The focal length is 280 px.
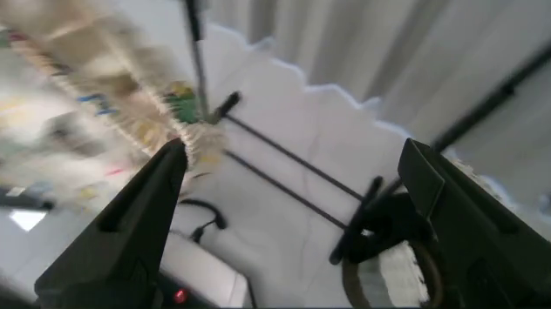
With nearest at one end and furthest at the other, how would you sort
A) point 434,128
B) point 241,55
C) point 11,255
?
point 11,255 < point 434,128 < point 241,55

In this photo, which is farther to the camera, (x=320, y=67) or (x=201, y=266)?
(x=320, y=67)

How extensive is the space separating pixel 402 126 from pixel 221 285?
104.6 cm

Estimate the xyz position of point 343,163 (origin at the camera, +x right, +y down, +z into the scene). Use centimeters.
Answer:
(29.6, 3.8, 121.6)

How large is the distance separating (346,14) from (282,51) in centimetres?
40.2

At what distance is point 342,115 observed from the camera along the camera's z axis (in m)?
1.33

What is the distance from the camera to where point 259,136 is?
1224mm

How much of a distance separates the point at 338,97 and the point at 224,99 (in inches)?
21.59

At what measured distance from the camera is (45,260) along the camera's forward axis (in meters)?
0.90

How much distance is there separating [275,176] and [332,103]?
480 mm

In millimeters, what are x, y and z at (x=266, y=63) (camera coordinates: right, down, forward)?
(-45, -464, 1428)

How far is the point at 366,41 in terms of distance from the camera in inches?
44.26

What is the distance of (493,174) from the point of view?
1216 mm

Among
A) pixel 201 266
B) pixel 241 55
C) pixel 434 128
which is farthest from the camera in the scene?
pixel 241 55

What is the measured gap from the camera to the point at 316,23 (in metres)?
1.15

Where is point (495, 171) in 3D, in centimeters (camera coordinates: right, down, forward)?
(95.3, 7.5, 120.2)

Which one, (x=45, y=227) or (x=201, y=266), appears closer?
(x=201, y=266)

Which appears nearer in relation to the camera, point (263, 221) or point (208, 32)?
point (263, 221)

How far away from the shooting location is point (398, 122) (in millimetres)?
1299

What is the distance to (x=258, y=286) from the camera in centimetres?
95.5

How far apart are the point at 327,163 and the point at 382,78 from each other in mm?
433

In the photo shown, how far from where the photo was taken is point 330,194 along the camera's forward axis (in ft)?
3.73

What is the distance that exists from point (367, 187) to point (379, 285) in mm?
510
